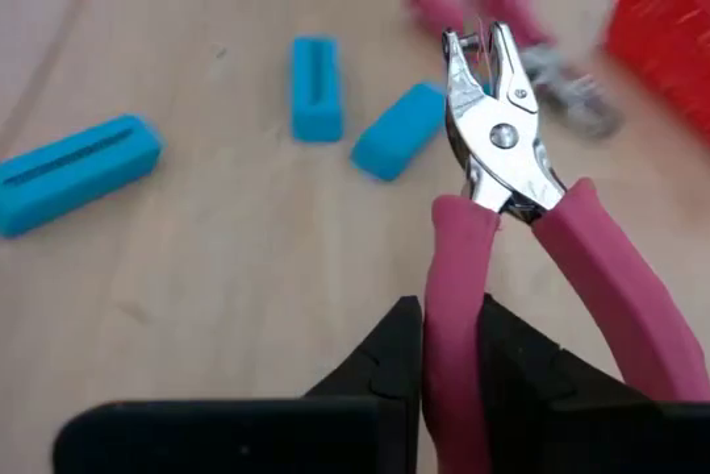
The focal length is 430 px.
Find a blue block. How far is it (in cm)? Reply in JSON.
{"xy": [38, 184], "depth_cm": 13.9}
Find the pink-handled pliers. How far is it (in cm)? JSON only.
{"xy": [514, 184], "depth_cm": 9.9}
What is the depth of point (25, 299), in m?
0.131
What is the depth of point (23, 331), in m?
0.126
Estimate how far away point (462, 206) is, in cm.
9.9
